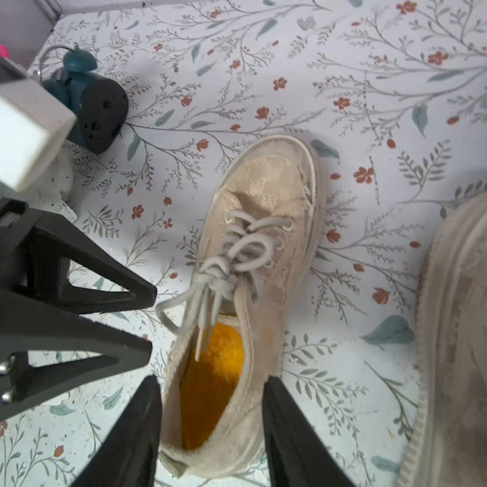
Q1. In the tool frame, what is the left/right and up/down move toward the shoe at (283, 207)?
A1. Right 0.053 m / up 0.016 m

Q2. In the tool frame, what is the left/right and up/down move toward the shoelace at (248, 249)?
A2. Right 0.023 m / up 0.003 m

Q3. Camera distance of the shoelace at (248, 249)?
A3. Approx. 0.177 m

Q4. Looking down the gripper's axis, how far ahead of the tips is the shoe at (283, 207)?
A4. Approx. 0.131 m

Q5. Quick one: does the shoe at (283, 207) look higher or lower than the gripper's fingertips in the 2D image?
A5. Higher

